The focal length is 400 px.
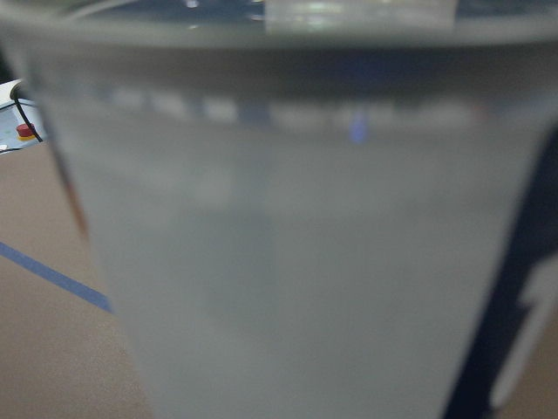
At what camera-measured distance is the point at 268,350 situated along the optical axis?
0.631ft

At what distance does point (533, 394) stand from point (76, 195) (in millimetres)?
415

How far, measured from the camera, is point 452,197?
21.7 cm

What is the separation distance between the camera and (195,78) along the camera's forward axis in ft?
0.78

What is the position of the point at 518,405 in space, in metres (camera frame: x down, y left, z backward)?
(0.108, -0.133, -0.223)

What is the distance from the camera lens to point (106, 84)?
25.2cm

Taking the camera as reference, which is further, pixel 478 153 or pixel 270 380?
pixel 478 153

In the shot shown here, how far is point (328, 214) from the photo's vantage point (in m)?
0.22

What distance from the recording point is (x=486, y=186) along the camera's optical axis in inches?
8.65

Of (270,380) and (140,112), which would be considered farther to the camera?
(140,112)

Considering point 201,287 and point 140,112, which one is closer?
point 201,287

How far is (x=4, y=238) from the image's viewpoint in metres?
0.36

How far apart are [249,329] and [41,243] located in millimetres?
248

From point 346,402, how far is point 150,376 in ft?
0.42

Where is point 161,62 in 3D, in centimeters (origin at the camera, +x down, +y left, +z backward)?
(-8.8, 7.0, -24.0)

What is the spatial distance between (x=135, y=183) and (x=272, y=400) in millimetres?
145

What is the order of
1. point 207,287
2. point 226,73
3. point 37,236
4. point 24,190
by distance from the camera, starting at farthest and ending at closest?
1. point 24,190
2. point 37,236
3. point 226,73
4. point 207,287

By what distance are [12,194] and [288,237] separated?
0.35 m

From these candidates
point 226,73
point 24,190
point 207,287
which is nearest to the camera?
point 207,287

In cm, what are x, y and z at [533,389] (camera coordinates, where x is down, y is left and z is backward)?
(10.2, -14.5, -23.0)

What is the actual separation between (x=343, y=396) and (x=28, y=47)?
29.3cm

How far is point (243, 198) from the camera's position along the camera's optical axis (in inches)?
8.80

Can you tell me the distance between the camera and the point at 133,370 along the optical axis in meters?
0.25
